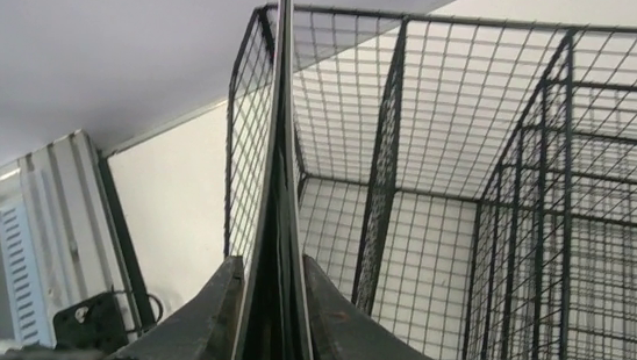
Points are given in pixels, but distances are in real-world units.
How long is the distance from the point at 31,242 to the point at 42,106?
6.13 inches

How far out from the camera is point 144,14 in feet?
1.68

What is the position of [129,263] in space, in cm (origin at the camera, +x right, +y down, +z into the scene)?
(-20.4, 9.0, 52.2)

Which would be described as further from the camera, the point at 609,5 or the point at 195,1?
the point at 609,5

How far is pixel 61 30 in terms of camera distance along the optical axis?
0.48 m

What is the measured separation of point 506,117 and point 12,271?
1.856 feet

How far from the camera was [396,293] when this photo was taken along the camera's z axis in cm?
48.0

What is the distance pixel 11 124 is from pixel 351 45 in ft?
1.34

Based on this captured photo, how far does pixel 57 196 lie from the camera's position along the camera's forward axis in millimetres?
565

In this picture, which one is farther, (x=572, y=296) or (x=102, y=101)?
(x=102, y=101)

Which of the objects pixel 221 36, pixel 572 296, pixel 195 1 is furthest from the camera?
pixel 221 36

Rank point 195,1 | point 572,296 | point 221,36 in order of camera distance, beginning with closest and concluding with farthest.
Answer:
point 572,296, point 195,1, point 221,36

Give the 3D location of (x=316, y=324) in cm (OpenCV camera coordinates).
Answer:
(0.0, 2.6, 8.9)

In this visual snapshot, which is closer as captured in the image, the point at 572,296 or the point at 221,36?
the point at 572,296

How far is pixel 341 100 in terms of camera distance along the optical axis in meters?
0.58

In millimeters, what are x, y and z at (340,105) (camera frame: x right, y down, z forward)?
(23, -84, 576)

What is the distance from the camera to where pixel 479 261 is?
1.595ft

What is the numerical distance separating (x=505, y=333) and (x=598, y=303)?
0.311 feet

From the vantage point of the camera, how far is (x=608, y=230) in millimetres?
487

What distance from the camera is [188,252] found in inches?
20.51

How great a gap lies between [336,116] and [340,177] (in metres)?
0.08

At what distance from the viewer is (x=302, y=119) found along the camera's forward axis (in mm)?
575

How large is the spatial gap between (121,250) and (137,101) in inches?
7.52
